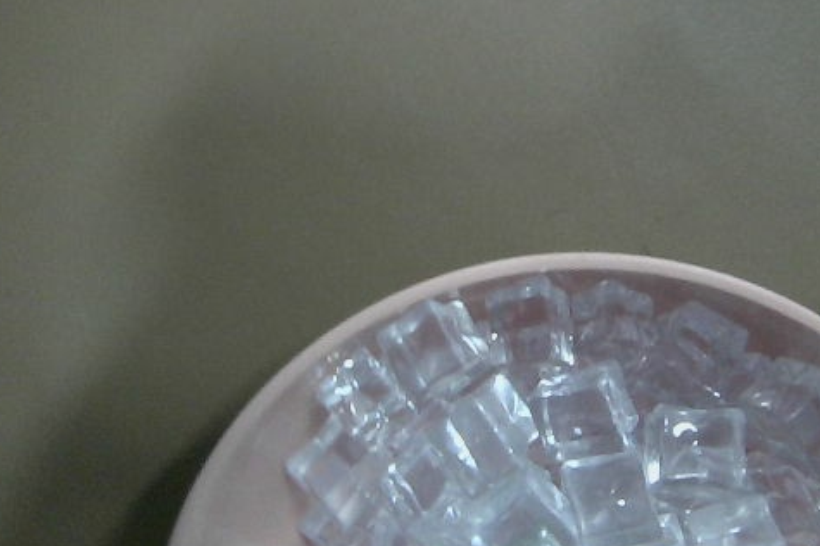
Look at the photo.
If the robot picked up the pink bowl @ [235, 533], it would carry it to the ice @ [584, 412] by moving it to the right in the frame.
The ice is the target; the vertical direction the pink bowl @ [235, 533] needs to travel in the image is up.
